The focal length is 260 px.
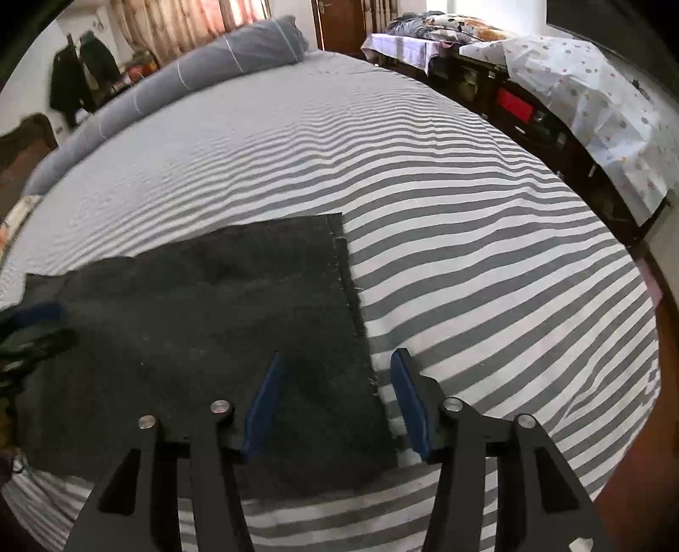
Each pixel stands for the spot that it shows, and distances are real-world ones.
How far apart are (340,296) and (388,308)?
0.084 ft

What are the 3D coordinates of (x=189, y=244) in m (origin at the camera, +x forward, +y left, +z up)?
(0.166, 0.108, 0.031)

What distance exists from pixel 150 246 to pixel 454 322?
232 mm

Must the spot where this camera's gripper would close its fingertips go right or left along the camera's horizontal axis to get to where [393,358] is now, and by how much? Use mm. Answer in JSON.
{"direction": "right", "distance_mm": 23}

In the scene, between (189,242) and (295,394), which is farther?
(189,242)

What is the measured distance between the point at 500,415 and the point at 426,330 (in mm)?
58

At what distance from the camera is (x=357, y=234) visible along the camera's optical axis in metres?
0.160

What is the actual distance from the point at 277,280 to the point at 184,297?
2.56 inches

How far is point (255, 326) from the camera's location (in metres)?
0.131

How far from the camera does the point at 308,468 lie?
0.096 m

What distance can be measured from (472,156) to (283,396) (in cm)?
25.9

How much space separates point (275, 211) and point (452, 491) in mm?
186

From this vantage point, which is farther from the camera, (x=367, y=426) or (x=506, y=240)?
(x=506, y=240)

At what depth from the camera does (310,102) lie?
0.323m

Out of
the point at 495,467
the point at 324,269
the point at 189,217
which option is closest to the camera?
the point at 495,467

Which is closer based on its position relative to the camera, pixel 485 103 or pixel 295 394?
pixel 295 394

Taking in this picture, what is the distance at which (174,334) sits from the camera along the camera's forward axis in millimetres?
132

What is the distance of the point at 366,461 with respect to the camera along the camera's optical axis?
95 mm

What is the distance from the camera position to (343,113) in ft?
0.925

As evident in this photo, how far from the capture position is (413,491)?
0.276ft

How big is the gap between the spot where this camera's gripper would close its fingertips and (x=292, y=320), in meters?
0.032

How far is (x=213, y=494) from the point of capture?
4.0cm

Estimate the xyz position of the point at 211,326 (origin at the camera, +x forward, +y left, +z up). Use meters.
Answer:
(0.133, 0.071, -0.022)

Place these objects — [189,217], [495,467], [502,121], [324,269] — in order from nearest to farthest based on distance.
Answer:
[495,467] < [324,269] < [189,217] < [502,121]

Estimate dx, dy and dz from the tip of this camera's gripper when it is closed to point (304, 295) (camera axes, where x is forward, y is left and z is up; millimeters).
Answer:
(9, 19, 32)

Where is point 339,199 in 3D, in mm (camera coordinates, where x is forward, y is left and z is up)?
(181, -1, 64)

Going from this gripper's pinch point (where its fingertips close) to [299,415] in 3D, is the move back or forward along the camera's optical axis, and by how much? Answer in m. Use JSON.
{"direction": "back", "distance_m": 0.021}
